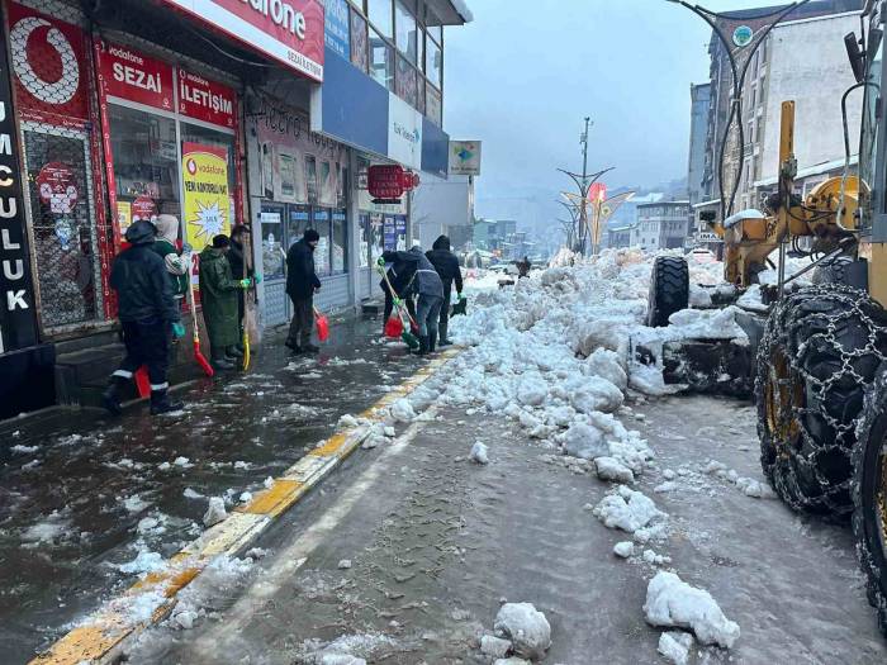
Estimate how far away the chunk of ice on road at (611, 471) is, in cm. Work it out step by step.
Opposite edges: (594, 467), (633, 473)
True span ≈ 27.9 cm
Span in pixels = sqrt((633 - 594)^2 + (473 - 467)^2) = 39 px
Focal length ≈ 630 px
Distance from the camera = focal length * true span / span in pixels = 630 * 27.9 / 39 = 450.7 cm
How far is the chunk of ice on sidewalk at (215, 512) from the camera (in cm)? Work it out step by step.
Opposite edges: (213, 497), (213, 526)
True span ≈ 17.3 cm
Span in pixels = 526 - 497 = 29 px
Distance from the camera = focal length * true span / span in pixels = 630 * 17.3 / 29 = 375.8 cm
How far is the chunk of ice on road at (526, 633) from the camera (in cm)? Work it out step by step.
Opposite edges: (494, 628), (551, 628)
True span ≈ 24.4 cm
Span in pixels = 551 - 494 = 57 px
Distance from the camera = focal length * true span / span in pixels = 630 * 24.4 / 57 = 269.7 cm
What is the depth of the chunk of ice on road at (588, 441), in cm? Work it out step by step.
Opposite edges: (562, 443), (607, 444)
True span ≈ 35.4 cm
Span in pixels = sqrt((607 - 562)^2 + (444 - 443)^2) = 45 px
Distance from the camera = focal length * true span / span in pixels = 630 * 35.4 / 45 = 495.6 cm
